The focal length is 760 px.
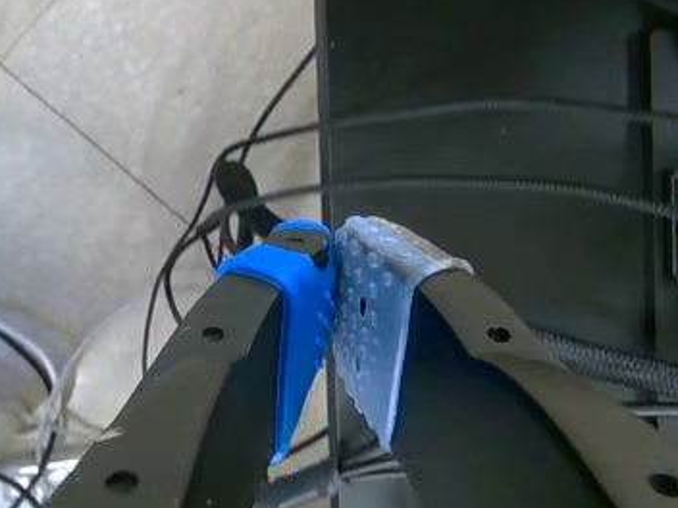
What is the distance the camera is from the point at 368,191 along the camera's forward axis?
366mm

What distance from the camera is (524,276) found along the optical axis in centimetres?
38.3

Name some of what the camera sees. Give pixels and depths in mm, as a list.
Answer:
- tiled floor [37,52]: 798 mm

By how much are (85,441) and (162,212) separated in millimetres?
267

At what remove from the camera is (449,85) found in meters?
0.37

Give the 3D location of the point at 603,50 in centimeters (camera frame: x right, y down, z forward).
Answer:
(12.9, -10.0, 37.9)

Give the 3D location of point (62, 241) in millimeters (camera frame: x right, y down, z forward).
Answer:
(-307, -14, 818)

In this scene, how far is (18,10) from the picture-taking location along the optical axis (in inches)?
31.17

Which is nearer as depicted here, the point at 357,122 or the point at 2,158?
the point at 357,122

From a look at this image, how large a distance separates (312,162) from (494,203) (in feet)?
1.67

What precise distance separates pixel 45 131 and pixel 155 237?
0.17 m

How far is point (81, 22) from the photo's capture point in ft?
2.64

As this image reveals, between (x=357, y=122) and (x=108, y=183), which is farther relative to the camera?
(x=108, y=183)

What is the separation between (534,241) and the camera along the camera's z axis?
38.2 cm

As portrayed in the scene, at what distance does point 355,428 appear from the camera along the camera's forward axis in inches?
14.74

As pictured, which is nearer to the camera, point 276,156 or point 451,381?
point 451,381

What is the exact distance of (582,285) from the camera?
0.39m

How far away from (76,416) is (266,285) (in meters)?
0.81
